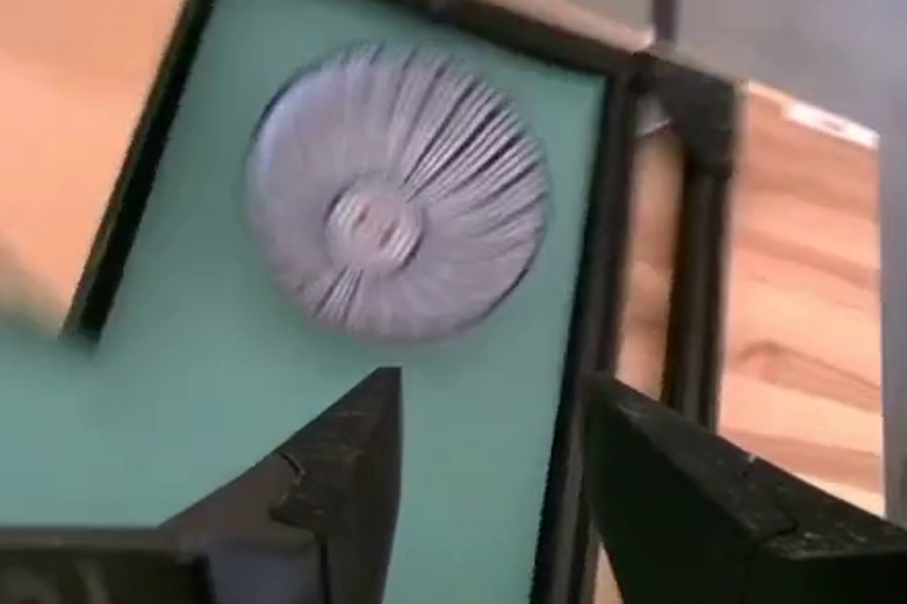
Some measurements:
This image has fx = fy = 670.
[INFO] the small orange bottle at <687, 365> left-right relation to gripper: No small orange bottle in this image.
